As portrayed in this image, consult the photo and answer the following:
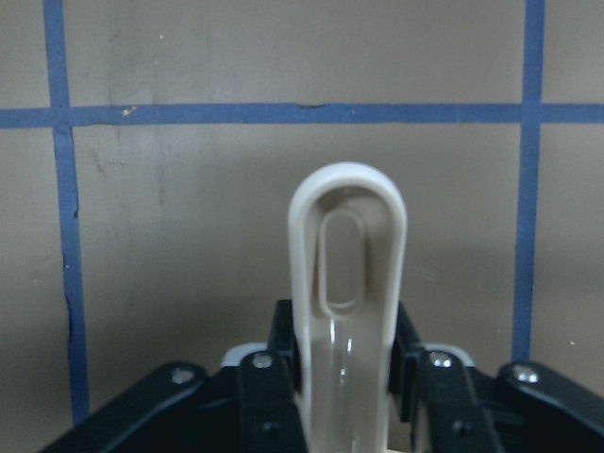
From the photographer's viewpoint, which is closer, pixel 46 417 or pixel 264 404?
pixel 264 404

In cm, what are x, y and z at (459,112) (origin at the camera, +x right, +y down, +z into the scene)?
(7.5, -5.5, 21.4)

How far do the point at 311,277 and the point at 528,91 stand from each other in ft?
0.506

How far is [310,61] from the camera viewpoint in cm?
21.4

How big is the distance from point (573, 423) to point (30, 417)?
251 mm

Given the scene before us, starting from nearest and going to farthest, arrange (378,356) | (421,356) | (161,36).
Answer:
(421,356) < (378,356) < (161,36)

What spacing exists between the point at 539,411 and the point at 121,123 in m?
0.210

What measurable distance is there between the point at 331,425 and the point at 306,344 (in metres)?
0.044

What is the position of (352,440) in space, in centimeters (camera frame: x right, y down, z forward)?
(1.7, 7.7, 15.6)

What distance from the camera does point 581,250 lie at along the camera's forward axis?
218 mm

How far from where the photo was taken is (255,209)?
0.719ft

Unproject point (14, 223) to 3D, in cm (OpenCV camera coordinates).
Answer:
(-14.9, -0.1, 22.3)

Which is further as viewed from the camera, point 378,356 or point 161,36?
point 161,36

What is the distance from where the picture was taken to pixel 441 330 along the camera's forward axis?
22.1 centimetres

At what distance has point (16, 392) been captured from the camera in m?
0.228

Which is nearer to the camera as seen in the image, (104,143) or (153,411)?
(153,411)

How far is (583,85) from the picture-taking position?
8.39 inches

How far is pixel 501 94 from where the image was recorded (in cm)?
21.4

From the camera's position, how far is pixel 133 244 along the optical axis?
8.73 inches

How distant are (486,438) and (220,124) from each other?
18.1cm

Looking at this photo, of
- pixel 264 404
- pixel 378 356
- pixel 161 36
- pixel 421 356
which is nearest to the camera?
pixel 264 404

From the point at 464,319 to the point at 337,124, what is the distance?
0.385 feet

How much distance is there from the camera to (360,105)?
21.4 cm
